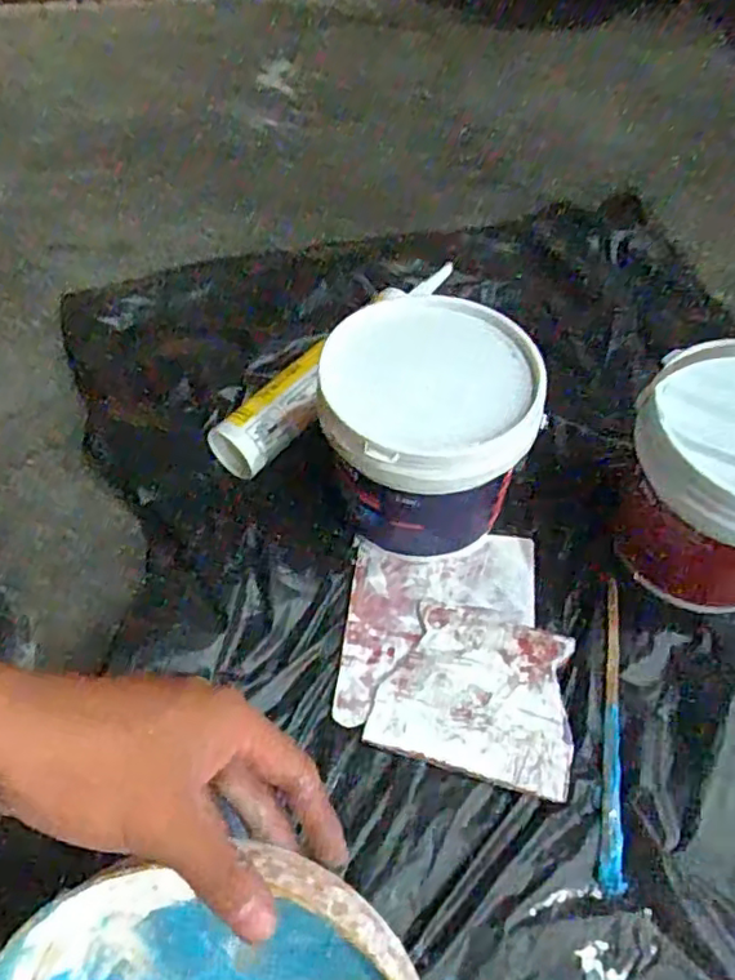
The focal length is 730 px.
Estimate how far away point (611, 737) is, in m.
0.456
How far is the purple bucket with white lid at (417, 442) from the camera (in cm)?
51.5
